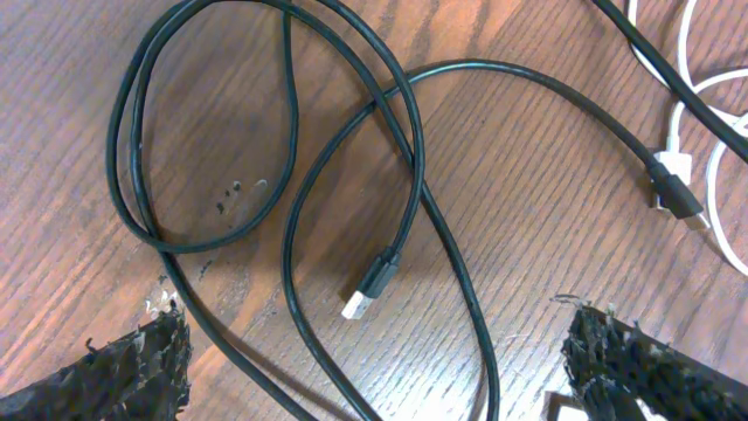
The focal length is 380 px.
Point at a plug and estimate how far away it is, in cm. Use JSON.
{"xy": [382, 269], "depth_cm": 16.1}
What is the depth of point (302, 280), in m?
0.173
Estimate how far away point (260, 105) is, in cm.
18.4
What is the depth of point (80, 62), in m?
0.191
